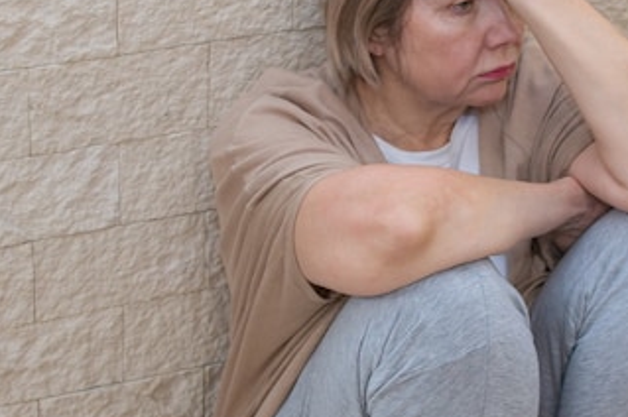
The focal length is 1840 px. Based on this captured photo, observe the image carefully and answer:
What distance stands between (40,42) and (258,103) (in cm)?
23

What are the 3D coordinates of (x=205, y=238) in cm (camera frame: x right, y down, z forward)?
(-12, 3, 205)

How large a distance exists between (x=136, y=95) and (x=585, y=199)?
48 cm

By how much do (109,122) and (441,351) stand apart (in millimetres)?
483

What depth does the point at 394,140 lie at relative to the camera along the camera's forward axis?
1.96 m

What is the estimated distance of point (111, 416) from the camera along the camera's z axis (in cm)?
209

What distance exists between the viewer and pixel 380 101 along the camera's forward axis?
194 centimetres

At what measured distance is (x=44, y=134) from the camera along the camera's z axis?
6.25 feet

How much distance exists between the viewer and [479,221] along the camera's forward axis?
1.73 metres

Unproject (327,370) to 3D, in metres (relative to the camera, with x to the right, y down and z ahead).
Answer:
(0.01, 0.16, 1.78)

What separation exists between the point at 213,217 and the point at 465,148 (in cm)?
29

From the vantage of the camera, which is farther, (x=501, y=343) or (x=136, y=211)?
(x=136, y=211)

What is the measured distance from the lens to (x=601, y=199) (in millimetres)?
1853

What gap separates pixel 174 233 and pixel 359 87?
271mm

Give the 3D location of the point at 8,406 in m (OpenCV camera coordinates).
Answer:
(-0.33, 0.22, 2.02)

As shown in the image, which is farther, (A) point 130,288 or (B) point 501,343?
(A) point 130,288

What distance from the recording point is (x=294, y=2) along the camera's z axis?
1987mm

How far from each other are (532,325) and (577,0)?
339 mm

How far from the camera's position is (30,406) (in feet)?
6.67

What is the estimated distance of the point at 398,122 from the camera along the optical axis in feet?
6.40
